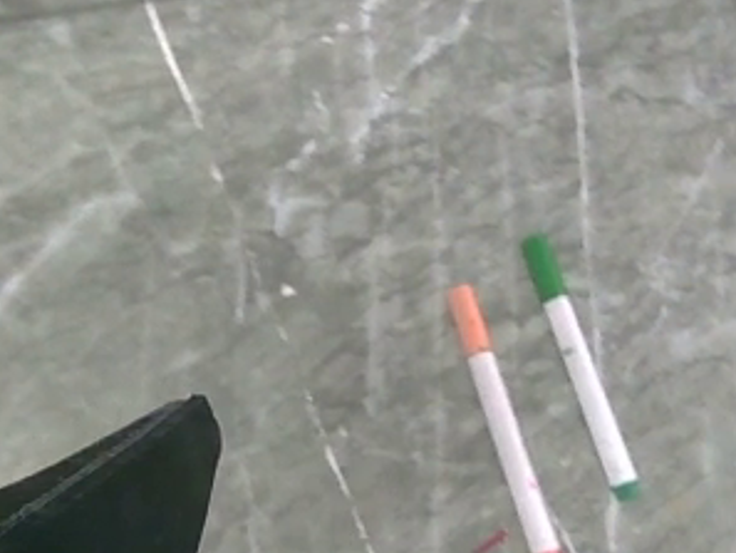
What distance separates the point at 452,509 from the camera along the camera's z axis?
388mm

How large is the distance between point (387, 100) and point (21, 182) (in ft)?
0.51

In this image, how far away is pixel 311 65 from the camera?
0.44 m

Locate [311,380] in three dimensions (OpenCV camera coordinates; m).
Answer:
(-0.021, 0.041, 0.391)

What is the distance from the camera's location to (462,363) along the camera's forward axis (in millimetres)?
411

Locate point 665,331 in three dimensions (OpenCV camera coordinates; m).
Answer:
(0.140, 0.026, 0.443)

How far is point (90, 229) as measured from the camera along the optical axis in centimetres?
38.9

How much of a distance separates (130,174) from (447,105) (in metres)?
0.14

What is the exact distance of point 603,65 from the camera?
48.6cm

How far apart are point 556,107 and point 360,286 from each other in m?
0.14

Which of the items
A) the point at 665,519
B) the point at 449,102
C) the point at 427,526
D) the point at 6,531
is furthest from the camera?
the point at 449,102

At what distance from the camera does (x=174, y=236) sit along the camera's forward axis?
1.302ft

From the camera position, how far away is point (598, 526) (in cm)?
40.2

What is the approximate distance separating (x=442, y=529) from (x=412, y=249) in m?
0.12

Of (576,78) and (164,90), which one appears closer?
(164,90)

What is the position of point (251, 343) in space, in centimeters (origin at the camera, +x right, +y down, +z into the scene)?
(-4.4, 2.6, 39.0)

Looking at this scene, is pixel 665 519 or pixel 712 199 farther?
pixel 712 199

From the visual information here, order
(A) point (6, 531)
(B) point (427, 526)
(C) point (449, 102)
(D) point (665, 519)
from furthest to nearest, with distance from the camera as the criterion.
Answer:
1. (C) point (449, 102)
2. (D) point (665, 519)
3. (B) point (427, 526)
4. (A) point (6, 531)

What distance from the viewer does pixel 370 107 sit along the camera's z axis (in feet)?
1.45

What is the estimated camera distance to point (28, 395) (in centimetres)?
36.3

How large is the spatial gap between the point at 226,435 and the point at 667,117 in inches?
10.77

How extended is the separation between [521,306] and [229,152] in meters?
0.14

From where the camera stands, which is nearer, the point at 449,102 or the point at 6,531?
the point at 6,531
